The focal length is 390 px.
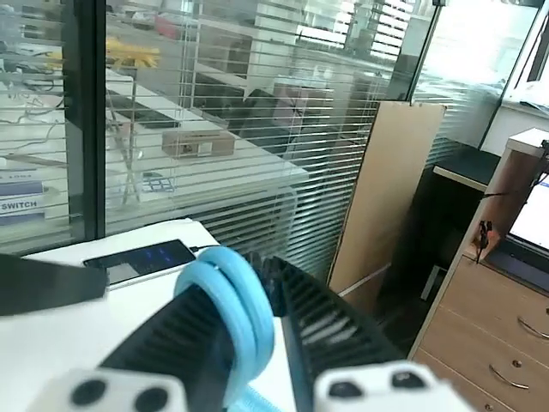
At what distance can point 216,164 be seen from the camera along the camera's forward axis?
85.9 cm

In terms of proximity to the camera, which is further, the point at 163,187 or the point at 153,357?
the point at 163,187

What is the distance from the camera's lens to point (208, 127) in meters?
0.80

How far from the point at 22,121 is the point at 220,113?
0.36 m

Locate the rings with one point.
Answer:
(232, 300)

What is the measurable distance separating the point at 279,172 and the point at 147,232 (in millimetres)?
393

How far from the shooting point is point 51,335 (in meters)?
0.49

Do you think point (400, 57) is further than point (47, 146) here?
Yes

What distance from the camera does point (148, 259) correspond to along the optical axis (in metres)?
0.66

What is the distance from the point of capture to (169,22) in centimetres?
65.4

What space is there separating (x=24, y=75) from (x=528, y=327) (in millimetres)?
1239

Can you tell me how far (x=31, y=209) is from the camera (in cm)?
63.8

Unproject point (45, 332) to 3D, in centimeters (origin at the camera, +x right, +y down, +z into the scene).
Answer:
(-28.4, 16.5, 49.0)

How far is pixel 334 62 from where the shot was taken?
3.172ft

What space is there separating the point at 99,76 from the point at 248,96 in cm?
31.7

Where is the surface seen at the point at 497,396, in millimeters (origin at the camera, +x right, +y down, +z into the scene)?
(644, 552, 1098)

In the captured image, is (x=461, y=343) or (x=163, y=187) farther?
(x=461, y=343)

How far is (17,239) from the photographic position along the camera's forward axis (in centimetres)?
63.8
